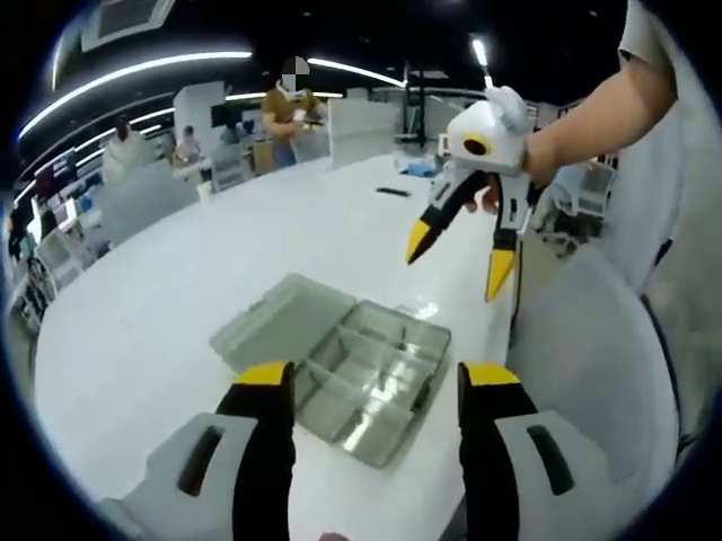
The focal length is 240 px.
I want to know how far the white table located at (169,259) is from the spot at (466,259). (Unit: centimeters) ~70.2 centimeters
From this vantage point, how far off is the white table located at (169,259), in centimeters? That's 44.9 centimeters.
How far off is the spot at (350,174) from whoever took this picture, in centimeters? Around 102.7 centimeters.
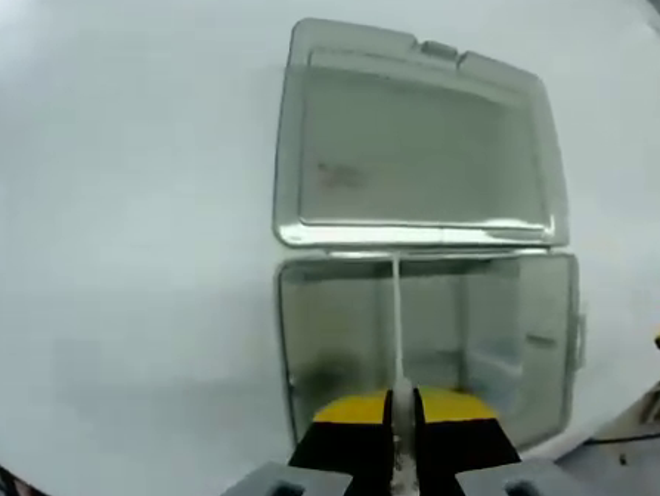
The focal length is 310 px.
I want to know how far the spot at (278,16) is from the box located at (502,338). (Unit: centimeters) ~26.8 centimeters
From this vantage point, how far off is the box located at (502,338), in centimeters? That's 17.7 centimeters.
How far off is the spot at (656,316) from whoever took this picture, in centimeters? Around 21.6 centimeters.
